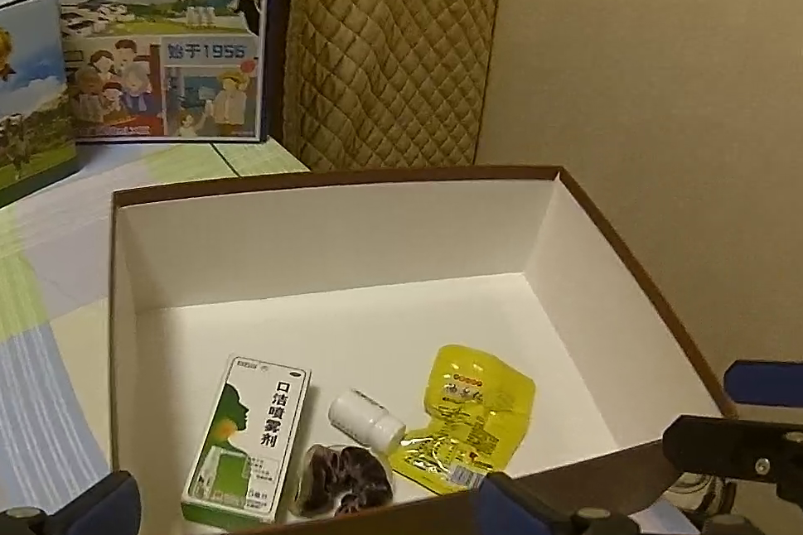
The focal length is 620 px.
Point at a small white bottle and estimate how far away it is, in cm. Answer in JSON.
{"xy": [356, 415], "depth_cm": 39.5}
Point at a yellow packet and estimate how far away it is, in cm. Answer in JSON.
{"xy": [476, 399], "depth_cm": 40.9}
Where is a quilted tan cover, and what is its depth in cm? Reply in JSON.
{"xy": [393, 11], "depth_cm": 73.8}
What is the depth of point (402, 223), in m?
0.461
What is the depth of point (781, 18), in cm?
50.3
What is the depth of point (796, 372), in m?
0.192
